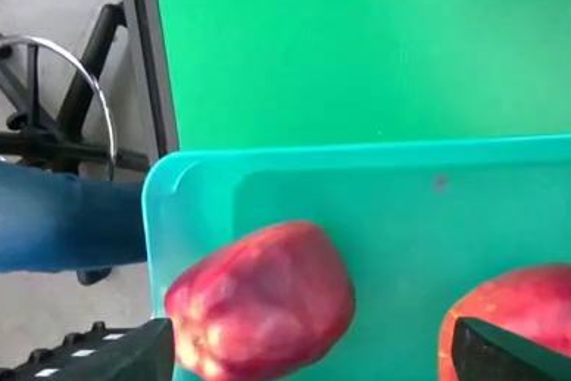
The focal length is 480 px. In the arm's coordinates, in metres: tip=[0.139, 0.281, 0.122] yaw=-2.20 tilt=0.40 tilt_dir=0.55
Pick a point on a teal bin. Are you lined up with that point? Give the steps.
Teal bin: at (424, 200)
Going straight down, the gripper lands at: (393, 244)
Gap right in the picture ≈ 0.012 m
Gap up in the picture ≈ 0.021 m
Picture right, in the arm's axes = (cos(yaw), sin(yaw)) = (cos(-2.20), sin(-2.20)) = (-0.589, -0.808)
Picture up, in the arm's axes = (-sin(yaw), cos(yaw)) = (0.808, -0.589)
Move = gap right × picture right + gap up × picture up = 0.012 × (-0.589, -0.808) + 0.021 × (0.808, -0.589) = (0.010, -0.022) m
Goal = tip + move = (0.139, 0.281) + (0.010, -0.022) = (0.149, 0.259) m
Distance to move = √(0.010² + (-0.022)²) = 0.024 m
Lined up (within 0.02 m)? 0.024 ≥ 0.02, so no
